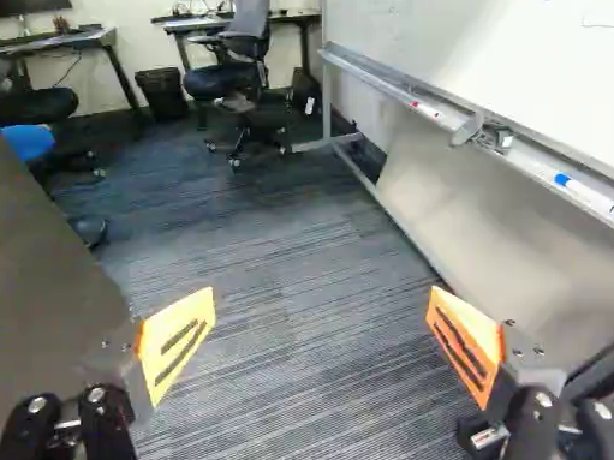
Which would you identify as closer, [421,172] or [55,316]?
[55,316]

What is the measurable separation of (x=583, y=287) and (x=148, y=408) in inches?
40.32

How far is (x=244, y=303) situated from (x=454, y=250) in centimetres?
90.7

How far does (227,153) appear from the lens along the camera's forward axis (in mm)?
2236

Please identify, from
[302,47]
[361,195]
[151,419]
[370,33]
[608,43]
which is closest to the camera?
[608,43]

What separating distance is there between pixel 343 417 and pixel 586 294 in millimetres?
775

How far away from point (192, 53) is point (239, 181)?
1.651 metres

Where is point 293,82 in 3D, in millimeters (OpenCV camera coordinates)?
(-135, -1521, 2955)

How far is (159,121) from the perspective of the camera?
2.778 meters

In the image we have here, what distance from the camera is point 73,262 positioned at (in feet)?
3.076

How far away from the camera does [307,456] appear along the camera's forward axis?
818mm

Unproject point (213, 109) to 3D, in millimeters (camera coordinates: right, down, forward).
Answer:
(-958, -1230, 2964)

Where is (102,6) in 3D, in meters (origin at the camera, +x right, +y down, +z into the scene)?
(-1.653, -1.810, 2.319)

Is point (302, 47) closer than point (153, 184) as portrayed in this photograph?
No

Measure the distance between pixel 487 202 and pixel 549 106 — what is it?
440 millimetres

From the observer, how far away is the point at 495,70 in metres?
0.699

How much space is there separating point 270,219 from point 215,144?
1080 millimetres

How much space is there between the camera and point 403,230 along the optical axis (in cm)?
149.0

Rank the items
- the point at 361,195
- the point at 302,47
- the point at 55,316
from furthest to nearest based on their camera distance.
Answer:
the point at 302,47
the point at 361,195
the point at 55,316

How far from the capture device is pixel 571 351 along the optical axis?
2.612ft

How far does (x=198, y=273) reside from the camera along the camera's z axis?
135.3 cm

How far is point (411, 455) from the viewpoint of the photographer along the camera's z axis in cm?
80.0

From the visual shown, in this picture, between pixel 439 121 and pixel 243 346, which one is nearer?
pixel 439 121
